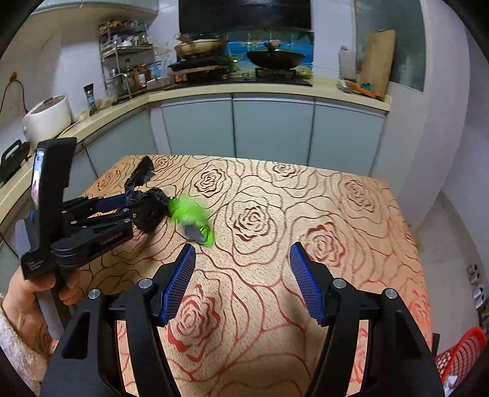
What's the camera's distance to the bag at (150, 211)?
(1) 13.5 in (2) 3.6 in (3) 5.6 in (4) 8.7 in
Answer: 4
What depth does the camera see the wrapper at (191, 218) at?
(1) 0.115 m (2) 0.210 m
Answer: 2
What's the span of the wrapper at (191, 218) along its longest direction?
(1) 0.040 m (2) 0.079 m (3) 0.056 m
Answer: 2
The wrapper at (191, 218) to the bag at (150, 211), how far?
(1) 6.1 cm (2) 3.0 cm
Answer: 1
